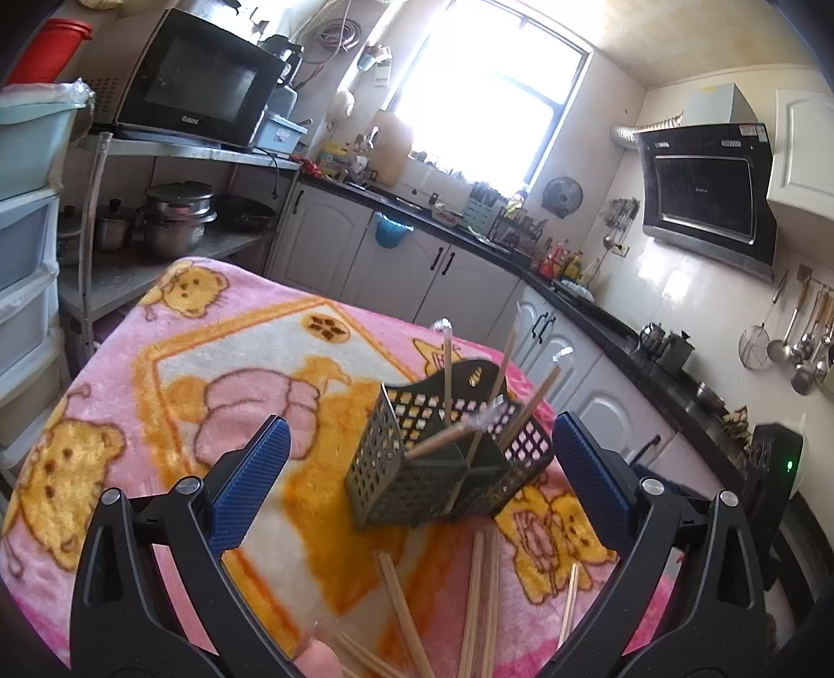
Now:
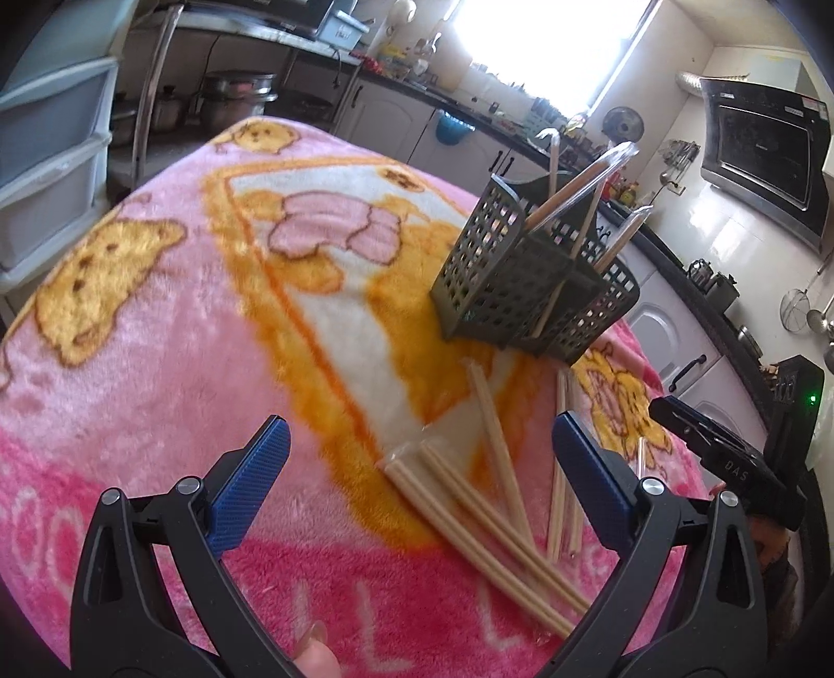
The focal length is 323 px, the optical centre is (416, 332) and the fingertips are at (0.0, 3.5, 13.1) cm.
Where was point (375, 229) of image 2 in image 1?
[293, 413]
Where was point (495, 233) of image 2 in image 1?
[384, 453]
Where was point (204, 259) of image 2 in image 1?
[143, 474]
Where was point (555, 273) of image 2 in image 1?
[451, 475]
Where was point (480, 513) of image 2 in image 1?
[389, 676]
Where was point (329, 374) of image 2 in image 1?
[257, 582]
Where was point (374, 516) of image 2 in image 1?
out of view
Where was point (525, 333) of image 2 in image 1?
[437, 510]
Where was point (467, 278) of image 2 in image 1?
[368, 485]
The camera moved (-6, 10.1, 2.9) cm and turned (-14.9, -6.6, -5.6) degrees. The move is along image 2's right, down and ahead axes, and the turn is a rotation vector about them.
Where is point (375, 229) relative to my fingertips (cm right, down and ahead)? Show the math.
Same point in image 1: (293, 413)
Lens distortion: too large to triangulate
Depth by eye ≈ 34.1 cm
Right of the camera ≈ -4.5 cm
Down from the camera ≈ -11.3 cm
Offset = (right, down, depth) − fingertips = (-4.5, -11.3, 34.1) − (0.0, 3.5, 13.1) = (-4.5, -14.8, 21.0) cm
If I closed now, would that point be between the fingertips? no
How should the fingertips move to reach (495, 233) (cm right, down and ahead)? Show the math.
Same point in image 1: (384, 453)
Lens distortion: too large to triangulate
Depth by eye ≈ 22.3 cm
Right of the camera ≈ 5.8 cm
Down from the camera ≈ -7.2 cm
Offset = (right, down, depth) − fingertips = (5.8, -7.2, 22.3) − (0.0, 3.5, 13.1) = (5.8, -10.7, 9.2) cm
If I closed now, would that point be between the fingertips? no
